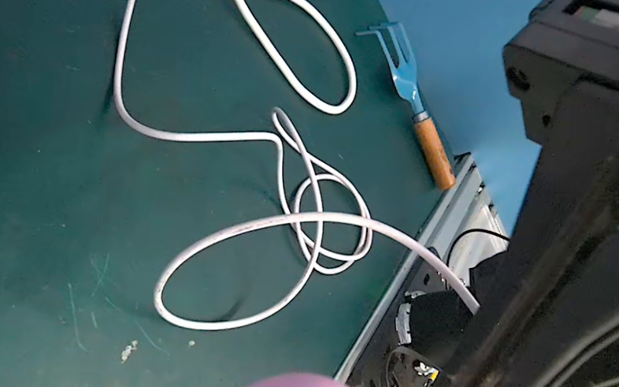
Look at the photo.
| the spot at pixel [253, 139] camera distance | 15.8 inches |
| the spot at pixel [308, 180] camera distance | 17.0 inches |
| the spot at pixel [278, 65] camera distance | 17.5 inches |
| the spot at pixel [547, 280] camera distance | 5.3 inches |
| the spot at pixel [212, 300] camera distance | 13.3 inches |
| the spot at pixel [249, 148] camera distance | 15.6 inches |
